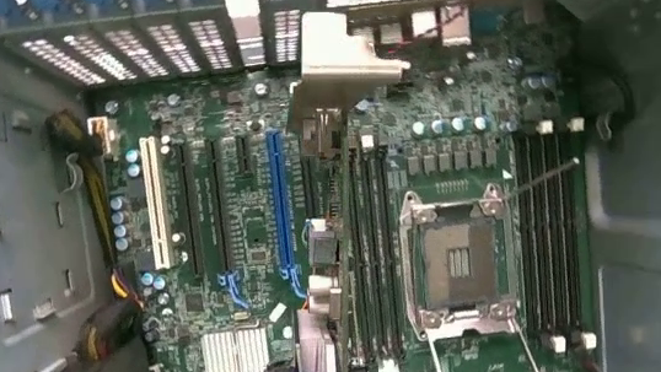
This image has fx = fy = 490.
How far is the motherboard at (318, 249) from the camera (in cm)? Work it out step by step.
True size ~ 31.3 cm
Edges: (122, 266), (586, 226)
Size in the image = sqrt((586 - 122)**2 + (266 - 226)**2) = 466 px
Distance = focal length * true size / size in the image = 490 * 31.3 / 466 = 32.9 cm
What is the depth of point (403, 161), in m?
0.324
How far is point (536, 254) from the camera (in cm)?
32.9
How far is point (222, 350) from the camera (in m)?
0.329
